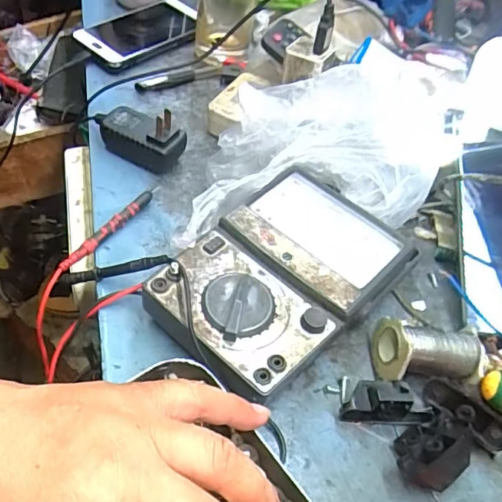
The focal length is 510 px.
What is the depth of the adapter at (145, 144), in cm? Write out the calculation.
Endpoints: (101, 138), (187, 138)
Actual span: about 7.6 cm
Span in pixels = 187 - 101 = 86 px
Distance from the camera = focal length * actual span / span in pixels = 510 * 7.6 / 86 = 45.1 cm
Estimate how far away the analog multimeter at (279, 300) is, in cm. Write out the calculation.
Endpoints: (193, 358), (360, 207)
Actual span: about 16.0 cm
Span in pixels = sqrt((360 - 193)^2 + (358 - 207)^2) = 225 px
Distance from the camera = focal length * actual span / span in pixels = 510 * 16.0 / 225 = 36.3 cm
